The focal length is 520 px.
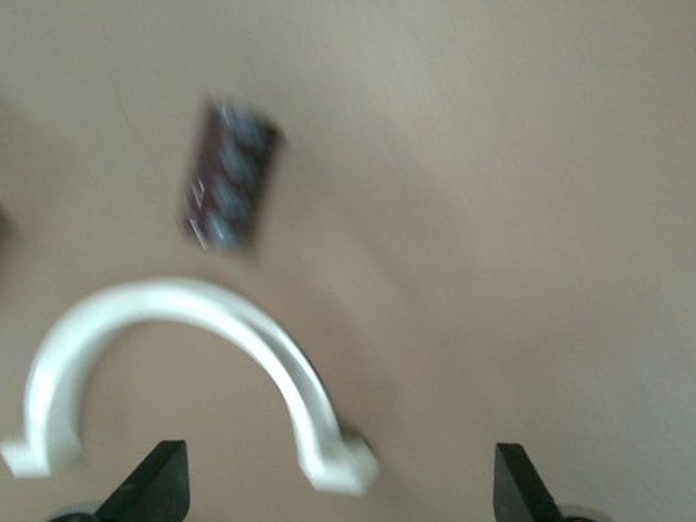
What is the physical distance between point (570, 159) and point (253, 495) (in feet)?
0.755

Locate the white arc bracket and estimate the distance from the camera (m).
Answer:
(171,301), 0.262 m

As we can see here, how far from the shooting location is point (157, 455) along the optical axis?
0.139 metres

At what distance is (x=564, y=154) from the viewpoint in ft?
0.712

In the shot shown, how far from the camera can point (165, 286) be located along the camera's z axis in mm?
275

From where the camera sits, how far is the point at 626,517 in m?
0.227

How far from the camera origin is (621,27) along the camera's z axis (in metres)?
0.206

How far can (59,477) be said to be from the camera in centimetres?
30.8

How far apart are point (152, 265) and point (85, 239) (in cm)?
4.2

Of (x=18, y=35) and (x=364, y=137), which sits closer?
(x=364, y=137)

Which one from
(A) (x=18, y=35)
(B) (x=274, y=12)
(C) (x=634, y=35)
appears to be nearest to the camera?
(C) (x=634, y=35)

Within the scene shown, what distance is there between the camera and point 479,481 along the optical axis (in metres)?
0.243

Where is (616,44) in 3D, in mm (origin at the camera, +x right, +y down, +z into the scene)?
(109, -88, 207)

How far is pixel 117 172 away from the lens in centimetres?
27.4

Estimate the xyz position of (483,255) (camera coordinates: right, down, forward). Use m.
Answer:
(0.061, -0.002, 0.231)

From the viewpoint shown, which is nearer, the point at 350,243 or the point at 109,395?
the point at 350,243

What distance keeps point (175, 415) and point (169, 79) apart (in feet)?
0.570

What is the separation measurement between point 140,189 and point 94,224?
0.111 ft

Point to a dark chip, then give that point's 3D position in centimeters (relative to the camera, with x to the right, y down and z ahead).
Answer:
(226, 179), at (-5.3, -3.6, 23.2)
